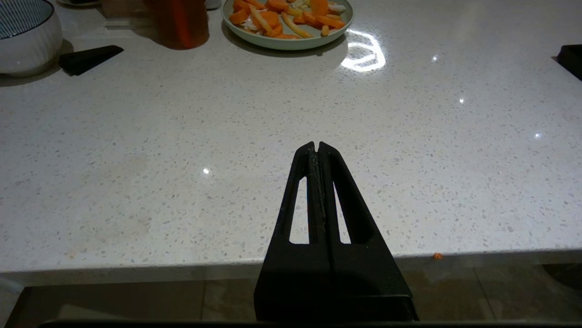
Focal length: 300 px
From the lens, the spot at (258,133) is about 304 mm away.
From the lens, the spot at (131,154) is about 283 mm away.
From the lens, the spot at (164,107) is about 327 mm away.
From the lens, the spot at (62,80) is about 351 mm away.
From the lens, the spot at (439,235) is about 233 mm away.
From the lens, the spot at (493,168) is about 280 mm away.
